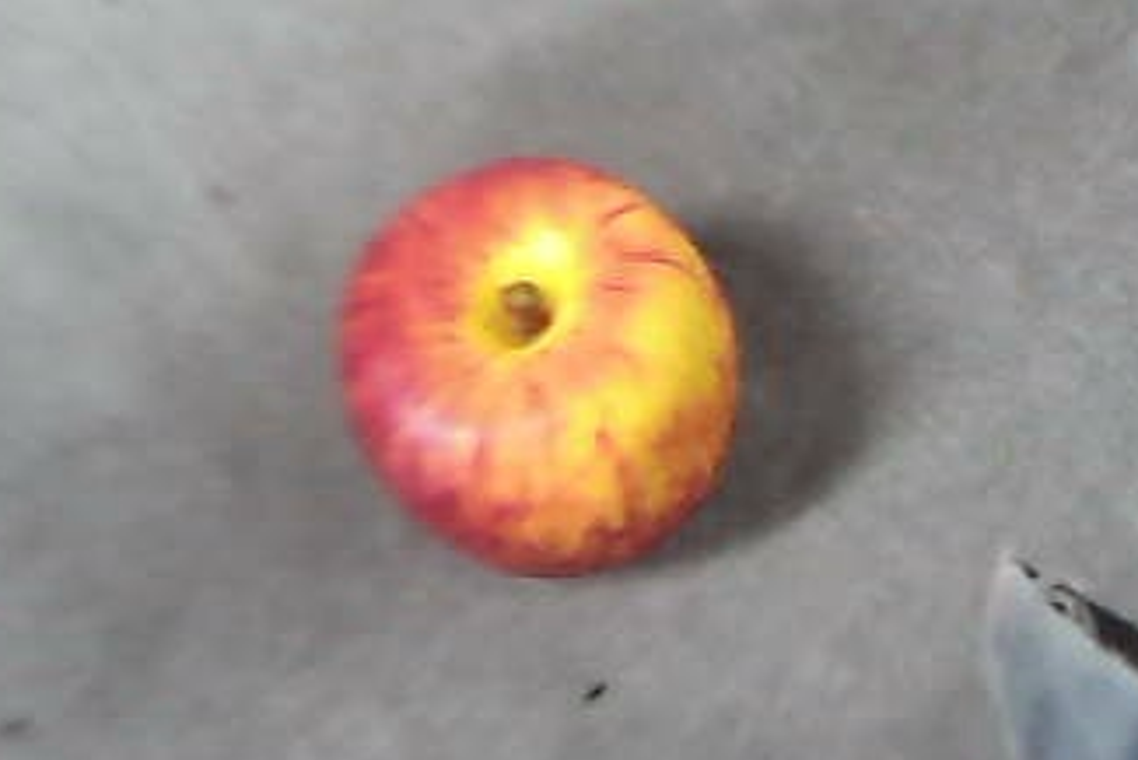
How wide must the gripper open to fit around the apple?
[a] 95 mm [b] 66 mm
[b]
